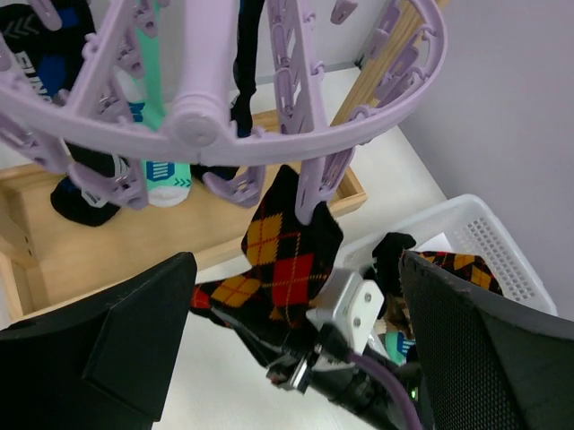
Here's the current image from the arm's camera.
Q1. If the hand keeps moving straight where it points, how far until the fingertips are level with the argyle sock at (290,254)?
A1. 0.055 m

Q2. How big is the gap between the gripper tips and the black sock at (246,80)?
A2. 0.441 m

